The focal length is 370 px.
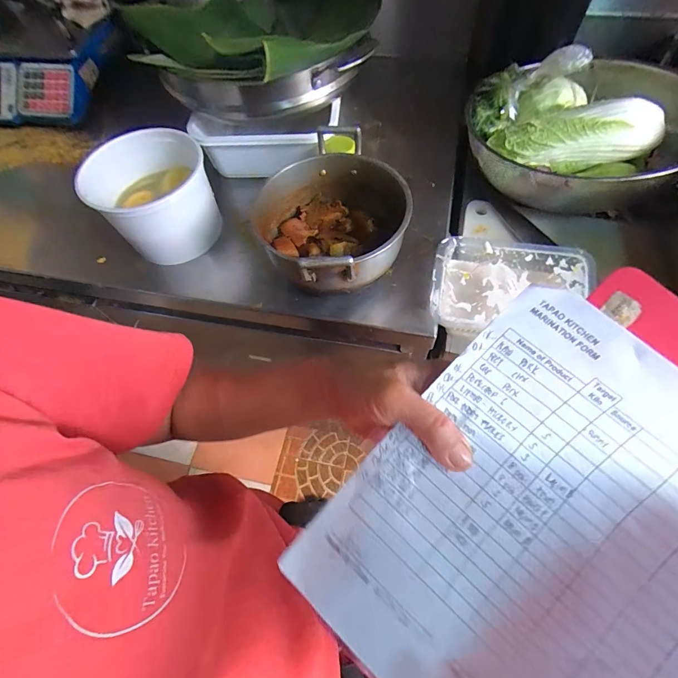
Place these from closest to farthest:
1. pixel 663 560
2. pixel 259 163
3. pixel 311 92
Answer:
pixel 663 560 → pixel 311 92 → pixel 259 163

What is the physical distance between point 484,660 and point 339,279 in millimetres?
352

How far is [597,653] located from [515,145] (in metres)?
0.573

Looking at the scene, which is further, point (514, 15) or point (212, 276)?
point (514, 15)

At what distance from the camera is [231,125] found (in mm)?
570

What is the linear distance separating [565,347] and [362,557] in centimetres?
15.1

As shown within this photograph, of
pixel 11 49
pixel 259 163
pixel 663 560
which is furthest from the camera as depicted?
pixel 11 49

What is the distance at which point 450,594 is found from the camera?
192 mm

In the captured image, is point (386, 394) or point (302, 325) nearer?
point (386, 394)

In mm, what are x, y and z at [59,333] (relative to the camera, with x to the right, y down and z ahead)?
(-164, -4, 221)

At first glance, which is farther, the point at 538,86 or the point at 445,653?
the point at 538,86

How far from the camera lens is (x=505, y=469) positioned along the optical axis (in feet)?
0.666

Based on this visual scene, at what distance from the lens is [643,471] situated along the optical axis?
0.186 m

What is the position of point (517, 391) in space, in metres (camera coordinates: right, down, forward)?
(0.097, 0.028, 0.200)

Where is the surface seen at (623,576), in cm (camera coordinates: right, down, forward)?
(14.4, 12.0, 18.6)

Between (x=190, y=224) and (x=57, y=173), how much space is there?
383 millimetres

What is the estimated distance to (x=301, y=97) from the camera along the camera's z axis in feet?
1.722

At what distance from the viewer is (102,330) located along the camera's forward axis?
0.821 ft

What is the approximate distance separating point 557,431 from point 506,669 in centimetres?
11.9

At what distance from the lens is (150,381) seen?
0.919 ft

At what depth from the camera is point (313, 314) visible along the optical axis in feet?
1.679

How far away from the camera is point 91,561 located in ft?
0.526

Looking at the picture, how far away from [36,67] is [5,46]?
0.069 metres
